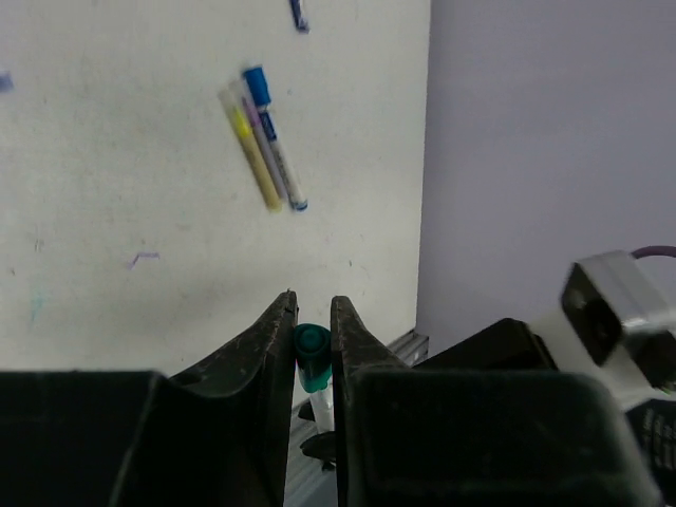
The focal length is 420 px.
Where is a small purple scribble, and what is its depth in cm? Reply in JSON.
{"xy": [142, 254], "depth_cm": 29.0}
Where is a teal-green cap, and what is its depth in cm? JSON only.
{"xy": [311, 337], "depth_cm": 13.5}
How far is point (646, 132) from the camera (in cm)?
63.2
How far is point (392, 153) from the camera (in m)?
0.638
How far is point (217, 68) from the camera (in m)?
0.328
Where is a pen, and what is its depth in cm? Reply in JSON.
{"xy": [255, 76], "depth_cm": 35.2}
